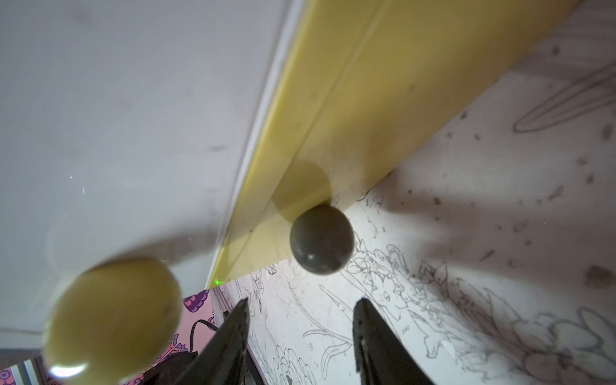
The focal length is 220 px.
[request] In the real world, how wide is the dark knob?
[reply] 0.028m
[request] Please tell me the depth of the dark knob as seen from the camera.
[reply] 0.091m
